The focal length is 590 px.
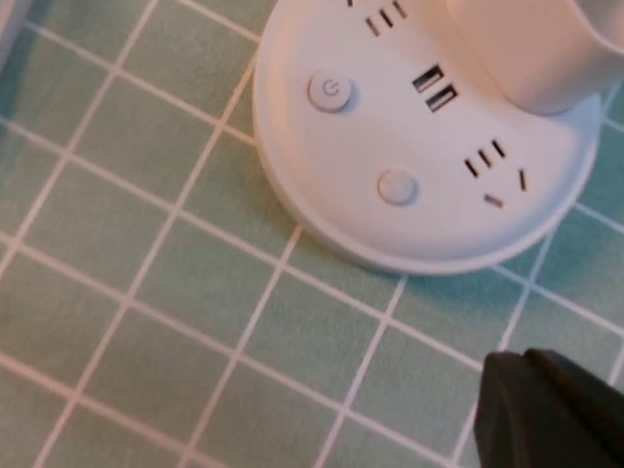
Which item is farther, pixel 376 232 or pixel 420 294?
pixel 420 294

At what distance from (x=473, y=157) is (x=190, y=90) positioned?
11.4 centimetres

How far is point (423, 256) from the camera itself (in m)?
0.213

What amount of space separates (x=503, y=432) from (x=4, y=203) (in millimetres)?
197

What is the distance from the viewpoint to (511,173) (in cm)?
21.9

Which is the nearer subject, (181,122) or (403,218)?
(403,218)

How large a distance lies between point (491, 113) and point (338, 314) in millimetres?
96

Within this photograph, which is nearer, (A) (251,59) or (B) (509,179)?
(B) (509,179)

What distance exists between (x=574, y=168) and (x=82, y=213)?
18.8 centimetres

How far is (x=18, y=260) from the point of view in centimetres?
22.1

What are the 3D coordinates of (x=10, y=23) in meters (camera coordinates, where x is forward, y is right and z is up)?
(0.227, -0.117, 0.082)

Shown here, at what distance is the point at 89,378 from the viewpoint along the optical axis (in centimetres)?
22.0

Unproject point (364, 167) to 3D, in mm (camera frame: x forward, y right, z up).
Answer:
(212, 19, 24)

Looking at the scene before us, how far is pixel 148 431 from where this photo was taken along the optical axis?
0.726ft

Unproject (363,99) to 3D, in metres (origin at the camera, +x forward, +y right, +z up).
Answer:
(0.214, 0.019, 0.049)

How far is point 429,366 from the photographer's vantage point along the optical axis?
0.779ft

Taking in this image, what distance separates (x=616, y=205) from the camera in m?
0.255

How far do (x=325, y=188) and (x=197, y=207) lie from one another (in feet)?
0.181

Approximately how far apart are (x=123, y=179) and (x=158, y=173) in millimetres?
14

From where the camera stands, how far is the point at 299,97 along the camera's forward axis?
21.2 cm

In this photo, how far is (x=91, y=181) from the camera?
0.228m
